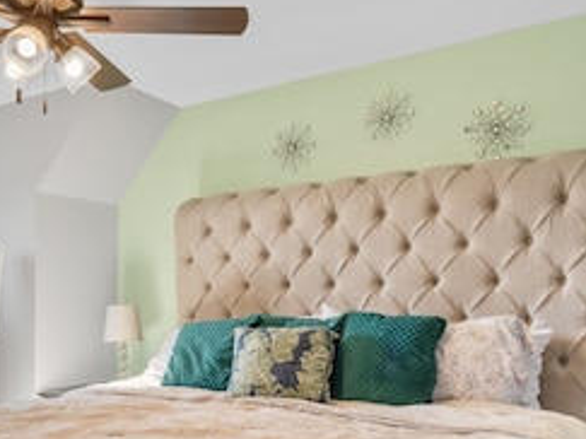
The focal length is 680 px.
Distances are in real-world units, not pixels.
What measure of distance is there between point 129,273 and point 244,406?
2068 millimetres

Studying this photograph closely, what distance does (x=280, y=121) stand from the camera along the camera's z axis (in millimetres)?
3811

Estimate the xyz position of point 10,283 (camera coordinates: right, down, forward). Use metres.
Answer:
(-1.83, 0.41, 4.11)

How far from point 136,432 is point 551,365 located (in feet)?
5.75

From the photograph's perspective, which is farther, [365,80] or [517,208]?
[365,80]

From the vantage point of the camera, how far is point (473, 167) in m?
3.18

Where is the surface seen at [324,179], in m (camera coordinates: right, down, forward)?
(0.13, -0.19, 3.64)

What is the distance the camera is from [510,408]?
244cm

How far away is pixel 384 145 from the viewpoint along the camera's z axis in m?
3.51

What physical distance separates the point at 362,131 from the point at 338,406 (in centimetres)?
155

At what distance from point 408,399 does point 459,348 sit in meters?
0.30

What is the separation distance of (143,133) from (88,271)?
0.95 metres

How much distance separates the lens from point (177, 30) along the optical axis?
7.13 feet

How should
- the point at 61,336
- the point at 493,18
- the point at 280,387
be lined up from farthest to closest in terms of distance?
the point at 61,336, the point at 493,18, the point at 280,387

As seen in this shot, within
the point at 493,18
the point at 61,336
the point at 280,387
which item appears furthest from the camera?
the point at 61,336

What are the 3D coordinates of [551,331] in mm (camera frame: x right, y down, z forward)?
(987, 462, 2878)

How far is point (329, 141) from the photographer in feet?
12.0

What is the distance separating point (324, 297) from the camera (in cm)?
337

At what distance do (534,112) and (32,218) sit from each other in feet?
9.11

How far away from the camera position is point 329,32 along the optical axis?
3197 mm

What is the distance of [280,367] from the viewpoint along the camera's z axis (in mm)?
2674

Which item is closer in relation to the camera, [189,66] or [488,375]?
[488,375]
